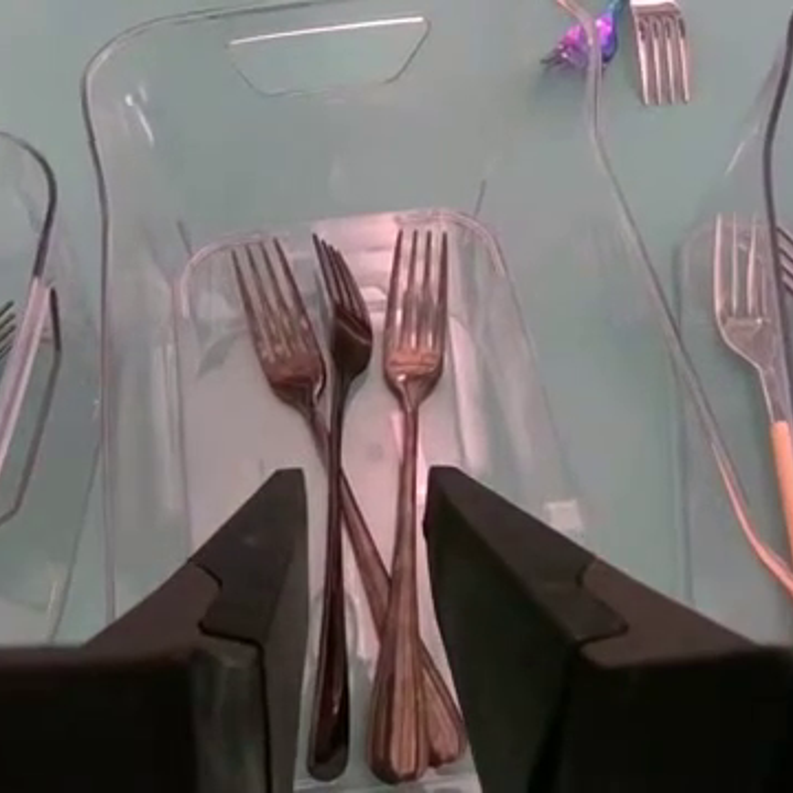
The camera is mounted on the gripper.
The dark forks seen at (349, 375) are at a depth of 0.294 meters.
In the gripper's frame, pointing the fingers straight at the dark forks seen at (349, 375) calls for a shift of 0.012 meters right and 0.041 meters down.
